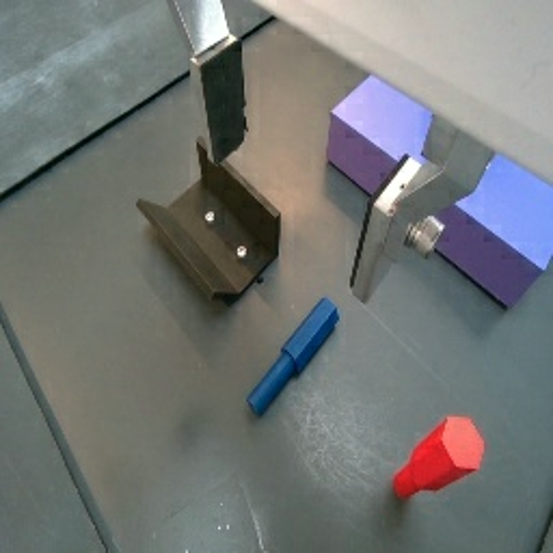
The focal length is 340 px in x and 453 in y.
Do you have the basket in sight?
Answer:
no
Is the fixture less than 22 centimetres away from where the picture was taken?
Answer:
no
